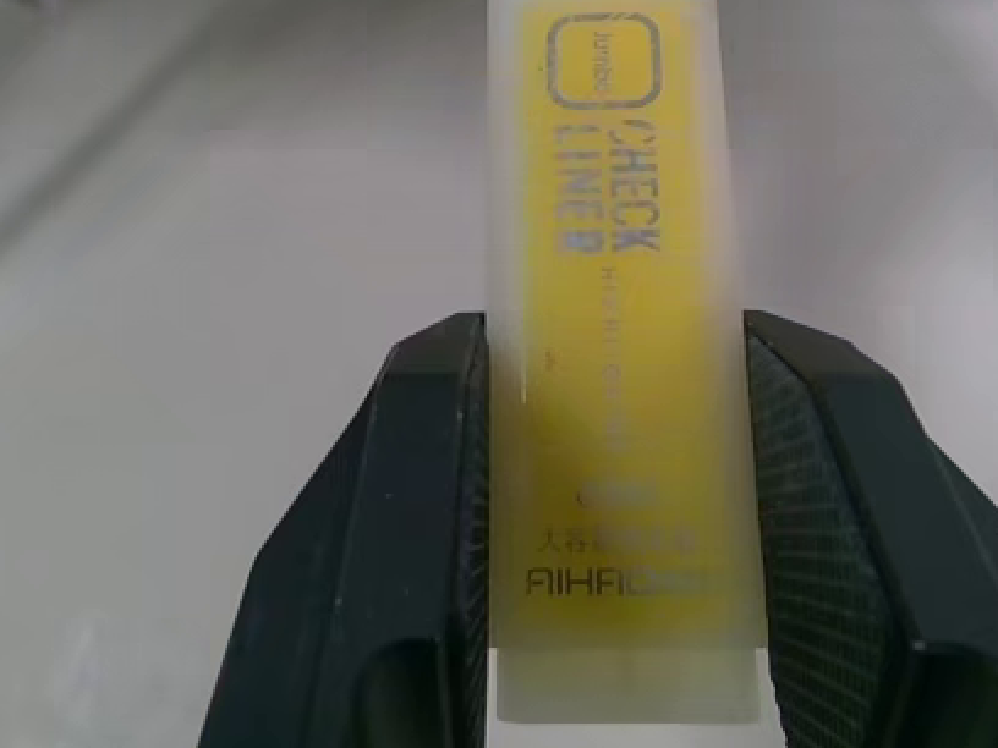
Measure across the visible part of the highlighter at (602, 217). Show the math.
Real size ≈ 2.2 cm
Endpoints: (494, 218), (728, 216)
Size in the image = √((728 - 494)² + (218 - 216)²) = 234 px
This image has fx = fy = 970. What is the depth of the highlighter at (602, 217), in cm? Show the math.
Distance from the camera = focal length · real size / size in the image = 970 · 2.2 / 234 = 9.1 cm
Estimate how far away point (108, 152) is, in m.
0.188
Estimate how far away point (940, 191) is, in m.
0.189
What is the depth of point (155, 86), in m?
0.194
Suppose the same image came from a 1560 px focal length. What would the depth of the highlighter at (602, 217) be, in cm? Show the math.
Distance from the camera = focal length · real size / size in the image = 1560 · 2.2 / 234 = 14.7 cm
